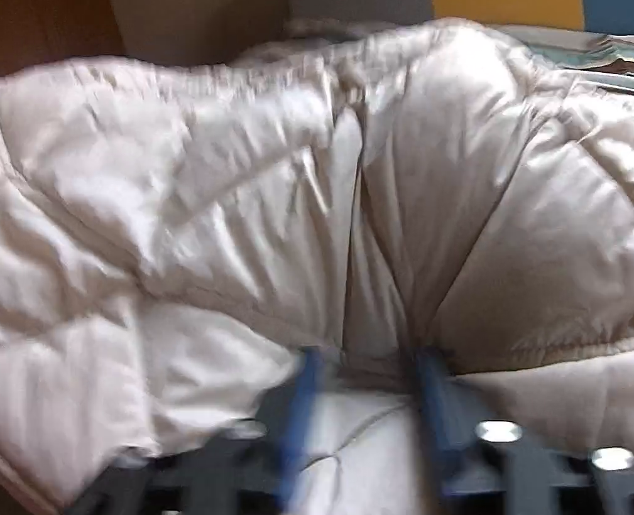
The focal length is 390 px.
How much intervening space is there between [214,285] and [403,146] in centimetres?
7.6

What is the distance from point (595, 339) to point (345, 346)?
0.07 m

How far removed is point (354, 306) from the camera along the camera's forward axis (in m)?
0.12

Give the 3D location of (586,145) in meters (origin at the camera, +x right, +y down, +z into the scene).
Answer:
(0.095, -0.041, 0.110)

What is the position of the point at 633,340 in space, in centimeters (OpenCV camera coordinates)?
(8.6, 2.3, 7.8)

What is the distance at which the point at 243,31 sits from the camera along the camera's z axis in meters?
1.25

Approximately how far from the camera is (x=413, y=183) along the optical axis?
0.12 meters

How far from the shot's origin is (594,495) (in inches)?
1.79

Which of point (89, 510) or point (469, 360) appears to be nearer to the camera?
point (89, 510)

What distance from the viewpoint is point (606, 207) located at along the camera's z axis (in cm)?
9.6

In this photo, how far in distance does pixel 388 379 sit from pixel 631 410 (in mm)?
72

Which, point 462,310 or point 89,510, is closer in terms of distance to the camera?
point 89,510

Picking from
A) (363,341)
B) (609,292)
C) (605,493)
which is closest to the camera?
(605,493)

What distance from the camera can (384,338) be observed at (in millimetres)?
114

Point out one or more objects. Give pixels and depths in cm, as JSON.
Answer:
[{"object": "large beige quilted puffer jacket", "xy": [428, 221], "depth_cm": 11.4}]

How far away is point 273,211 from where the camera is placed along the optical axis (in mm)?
126

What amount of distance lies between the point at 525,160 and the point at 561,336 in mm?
58

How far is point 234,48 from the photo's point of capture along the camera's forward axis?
4.294 ft
